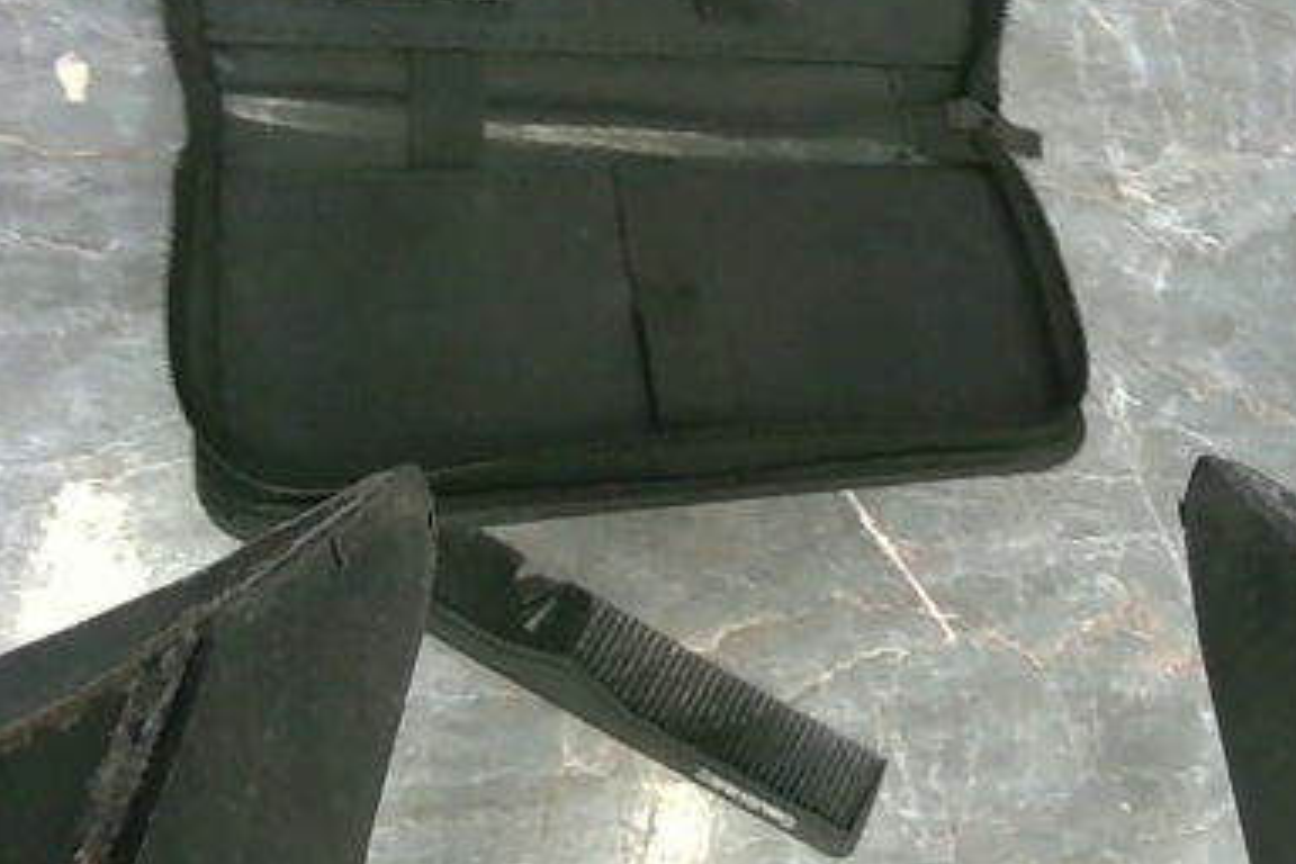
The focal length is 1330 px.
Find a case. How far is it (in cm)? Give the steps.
Location: (595, 187)
Edges: (186, 91), (995, 56)
Apparent size = √((995 - 186)² + (91 - 56)²) = 810 px
Actual size ≈ 21.4 cm
Depth = focal length · actual size / apparent size = 1330 · 21.4 / 810 = 35.1 cm
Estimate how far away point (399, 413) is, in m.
0.293
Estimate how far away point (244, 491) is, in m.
0.273
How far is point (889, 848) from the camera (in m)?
0.359
